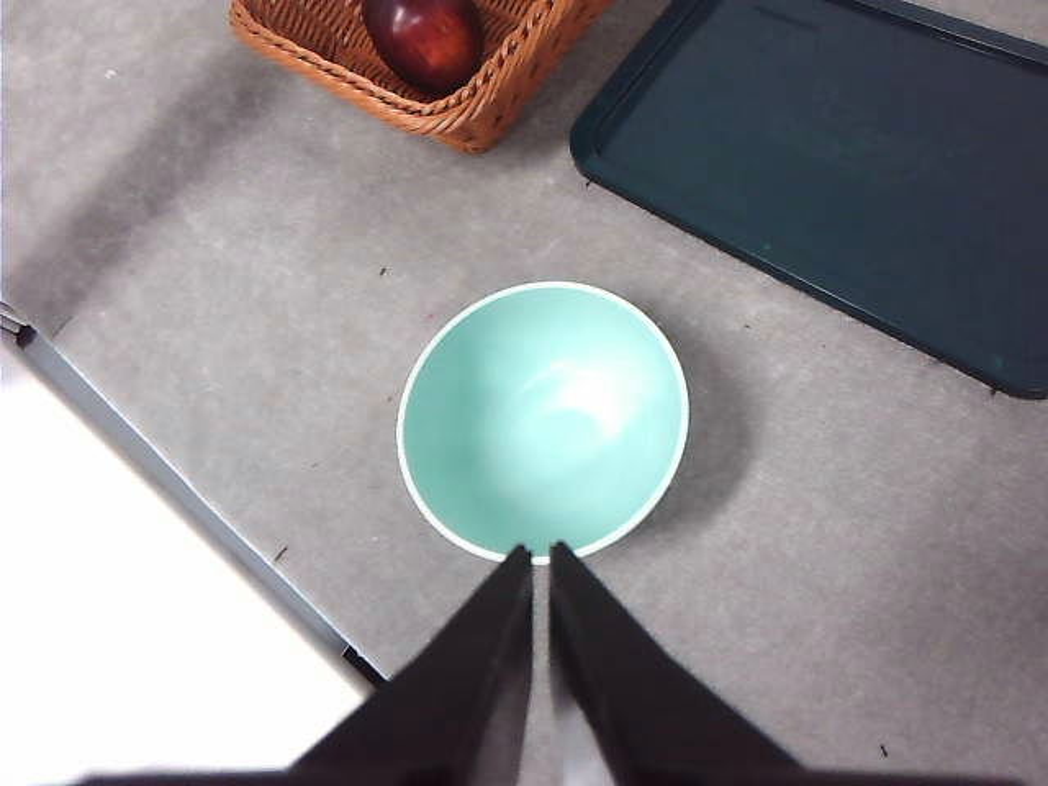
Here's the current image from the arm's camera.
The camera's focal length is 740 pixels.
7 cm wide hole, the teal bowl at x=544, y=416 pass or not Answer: Nope.
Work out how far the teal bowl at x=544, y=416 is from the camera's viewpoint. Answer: ~34.7 cm.
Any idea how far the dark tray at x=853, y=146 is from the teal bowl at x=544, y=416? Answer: ~20.0 cm.
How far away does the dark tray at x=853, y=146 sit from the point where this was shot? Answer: ~36.0 cm.
